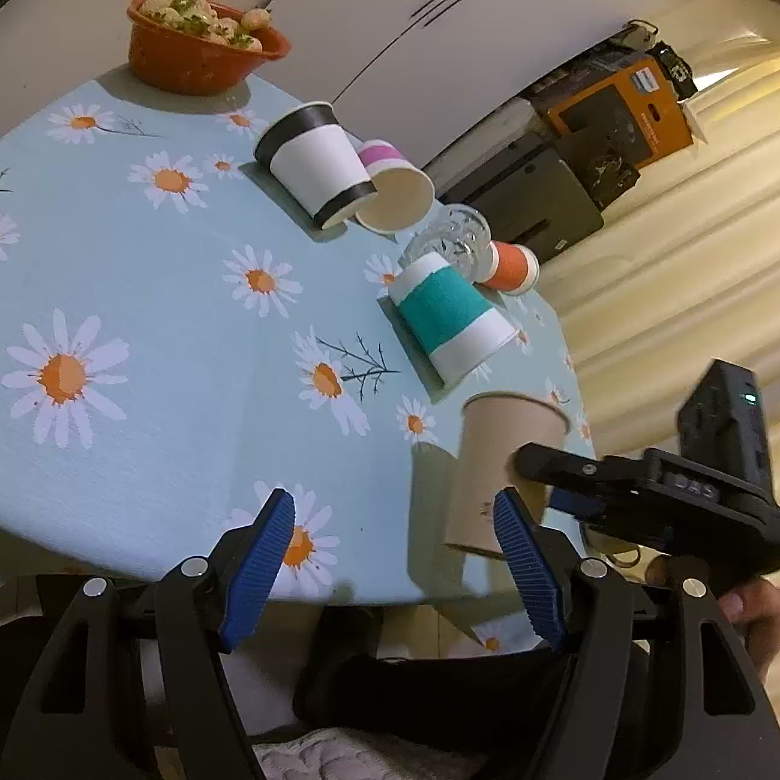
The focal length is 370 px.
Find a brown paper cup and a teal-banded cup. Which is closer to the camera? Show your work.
Brown paper cup: pixel (500, 423), depth ≈ 19.6 cm
Teal-banded cup: pixel (453, 320), depth ≈ 26.3 cm
Compare the depths: 19.6 < 26.3
Answer: brown paper cup
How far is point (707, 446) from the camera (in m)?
0.167
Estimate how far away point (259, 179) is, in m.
0.246
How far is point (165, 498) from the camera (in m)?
0.132
